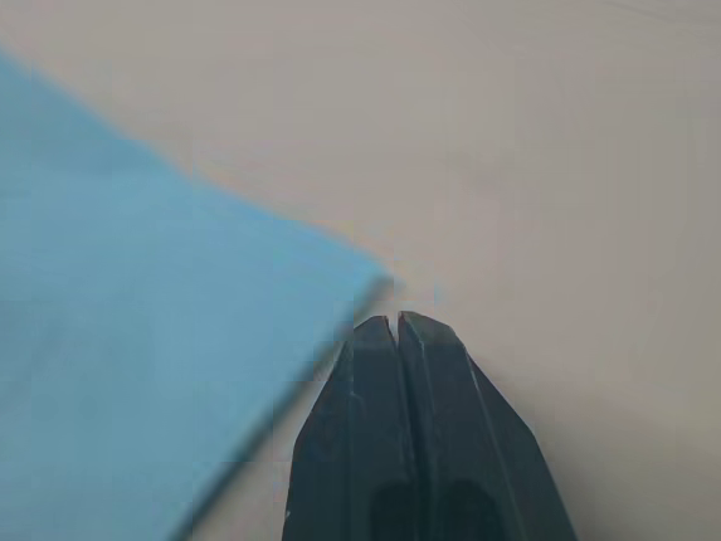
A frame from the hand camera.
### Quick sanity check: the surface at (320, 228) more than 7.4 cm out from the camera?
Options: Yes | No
Yes

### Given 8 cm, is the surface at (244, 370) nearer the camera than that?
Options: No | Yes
No

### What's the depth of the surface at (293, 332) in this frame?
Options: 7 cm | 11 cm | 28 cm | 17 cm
11 cm

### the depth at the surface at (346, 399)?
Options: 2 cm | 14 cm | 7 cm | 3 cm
7 cm

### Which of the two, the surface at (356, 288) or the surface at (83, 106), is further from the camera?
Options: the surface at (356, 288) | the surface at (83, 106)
the surface at (83, 106)

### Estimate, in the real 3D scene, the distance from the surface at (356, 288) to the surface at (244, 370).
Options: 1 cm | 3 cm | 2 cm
3 cm

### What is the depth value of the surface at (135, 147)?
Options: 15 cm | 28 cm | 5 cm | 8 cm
15 cm

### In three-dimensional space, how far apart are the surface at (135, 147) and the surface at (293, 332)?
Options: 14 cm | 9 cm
9 cm

